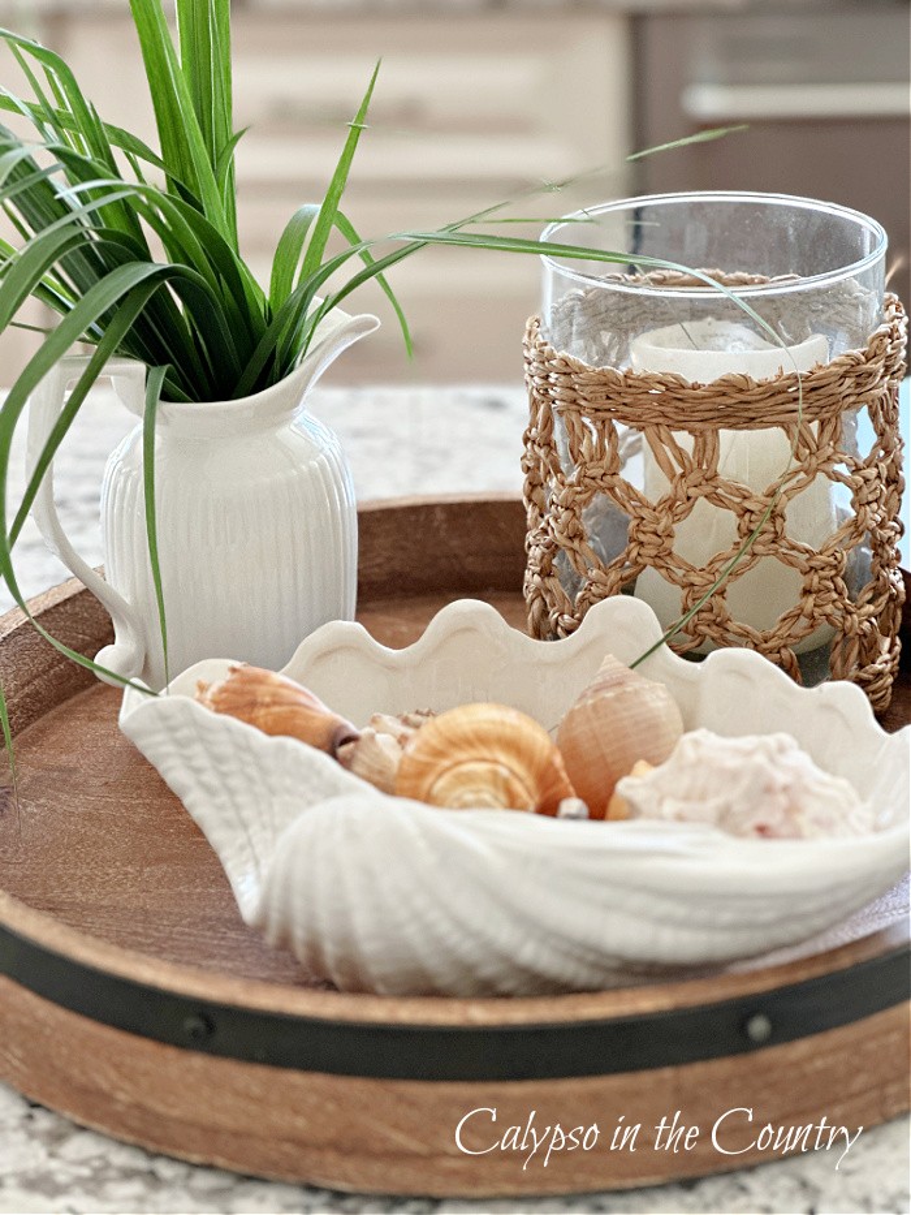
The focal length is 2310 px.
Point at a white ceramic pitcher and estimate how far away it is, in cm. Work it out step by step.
Pixel: (217, 518)
Endpoints: (119, 672), (348, 315)
Span in pixels = √((348 - 119)² + (672 - 315)²) = 424 px
Actual span ≈ 19.3 cm
Depth = focal length · actual span / span in pixels = 2310 · 19.3 / 424 = 105.1 cm
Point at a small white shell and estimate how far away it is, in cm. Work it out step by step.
Pixel: (747, 789)
Endpoints: (625, 776), (870, 805)
Span in pixels = √((870 - 625)² + (805 - 776)²) = 247 px
Actual span ≈ 9.0 cm
Depth = focal length · actual span / span in pixels = 2310 · 9.0 / 247 = 84.2 cm
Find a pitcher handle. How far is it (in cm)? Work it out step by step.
Pixel: (47, 508)
Endpoints: (63, 360), (112, 683)
Span in pixels = √((112 - 63)² + (683 - 360)²) = 327 px
Actual span ≈ 14.6 cm
Depth = focal length · actual span / span in pixels = 2310 · 14.6 / 327 = 103.1 cm
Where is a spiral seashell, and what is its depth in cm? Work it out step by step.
Pixel: (484, 762)
Endpoints: (402, 755), (564, 768)
Span in pixels = √((564 - 402)² + (768 - 755)²) = 163 px
Actual span ≈ 6.2 cm
Depth = focal length · actual span / span in pixels = 2310 · 6.2 / 163 = 87.9 cm
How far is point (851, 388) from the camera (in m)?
1.006
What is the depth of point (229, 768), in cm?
89.6
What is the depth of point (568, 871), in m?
0.800
